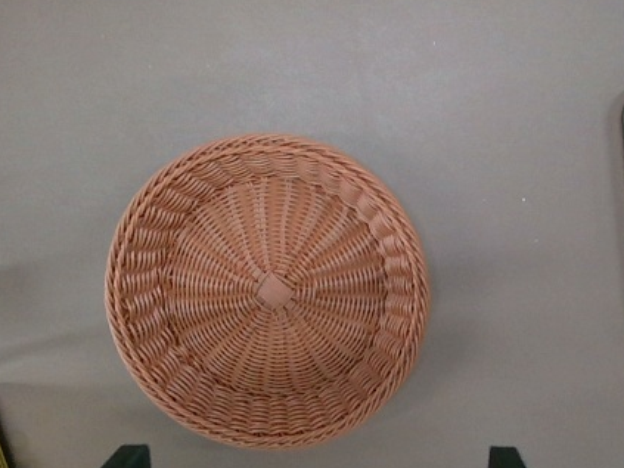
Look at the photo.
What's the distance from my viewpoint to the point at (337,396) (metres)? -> The point at (337,396) sits about 0.551 m away.
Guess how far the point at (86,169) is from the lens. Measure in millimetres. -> I'd say 575 mm.
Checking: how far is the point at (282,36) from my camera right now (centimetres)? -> It's roughly 54.8 cm from the lens.
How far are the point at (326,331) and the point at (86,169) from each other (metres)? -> 0.279 m
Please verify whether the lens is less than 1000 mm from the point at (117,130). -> yes
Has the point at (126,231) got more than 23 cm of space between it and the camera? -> yes
